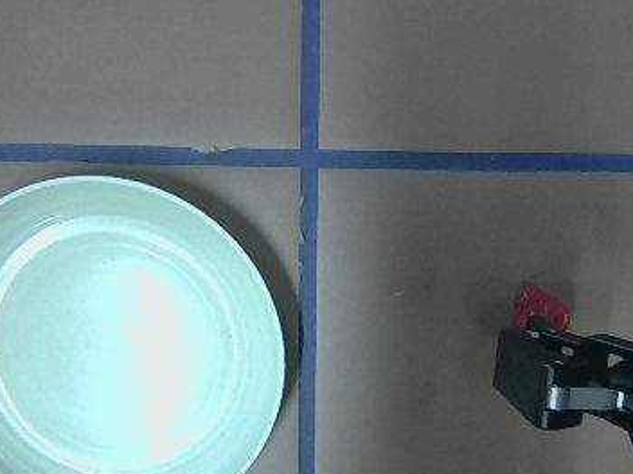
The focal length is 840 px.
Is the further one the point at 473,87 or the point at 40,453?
the point at 40,453

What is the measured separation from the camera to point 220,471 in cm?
47.1

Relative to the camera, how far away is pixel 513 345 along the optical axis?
369 millimetres

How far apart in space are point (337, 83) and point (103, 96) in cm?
12.5

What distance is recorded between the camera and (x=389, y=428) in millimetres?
474

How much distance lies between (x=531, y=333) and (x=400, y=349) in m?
0.098

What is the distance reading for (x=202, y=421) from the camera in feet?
1.567

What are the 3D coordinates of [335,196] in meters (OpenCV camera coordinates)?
(0.010, -0.022, 0.462)

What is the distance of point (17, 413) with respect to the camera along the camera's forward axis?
19.07 inches

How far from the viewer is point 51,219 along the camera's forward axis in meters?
0.468

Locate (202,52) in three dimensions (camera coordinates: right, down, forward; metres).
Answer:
(-0.060, -0.096, 0.458)

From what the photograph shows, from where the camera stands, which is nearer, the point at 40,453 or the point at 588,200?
the point at 588,200

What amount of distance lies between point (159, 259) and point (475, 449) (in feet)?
0.685

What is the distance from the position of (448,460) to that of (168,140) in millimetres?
238

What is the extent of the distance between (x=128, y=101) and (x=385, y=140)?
0.455 ft

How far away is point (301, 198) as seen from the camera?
1.520ft

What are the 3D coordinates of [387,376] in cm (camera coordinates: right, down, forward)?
(4.0, 7.9, 47.1)

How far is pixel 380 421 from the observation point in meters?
0.474

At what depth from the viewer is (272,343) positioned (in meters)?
0.461

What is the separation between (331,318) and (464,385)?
0.278 ft
